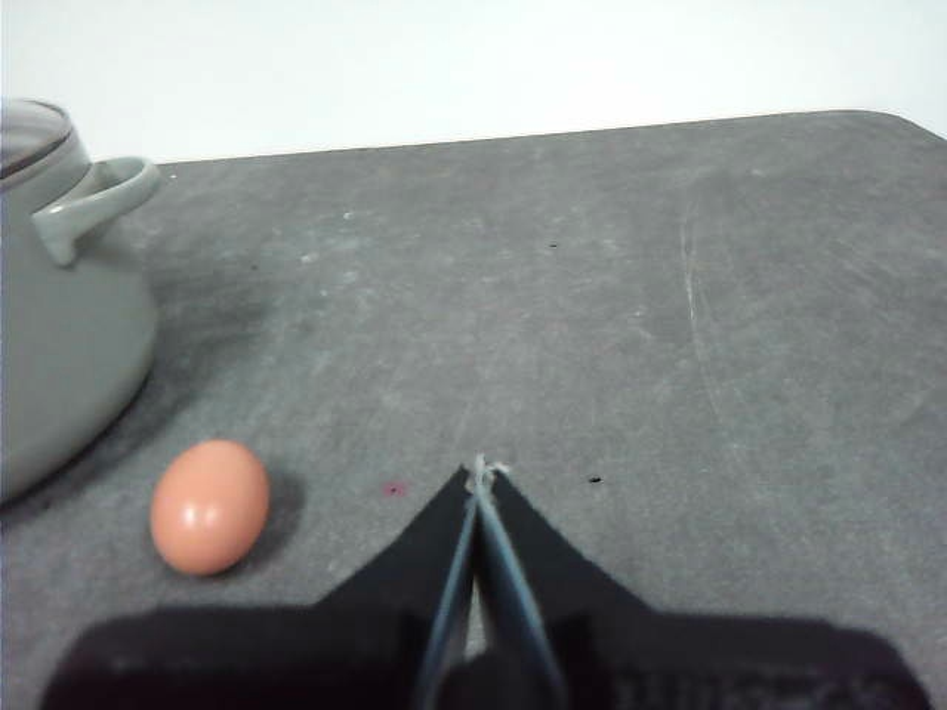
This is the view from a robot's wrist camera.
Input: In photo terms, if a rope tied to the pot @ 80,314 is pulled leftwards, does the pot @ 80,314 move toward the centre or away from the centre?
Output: Away from the centre
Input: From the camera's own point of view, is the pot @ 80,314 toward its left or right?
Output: Left
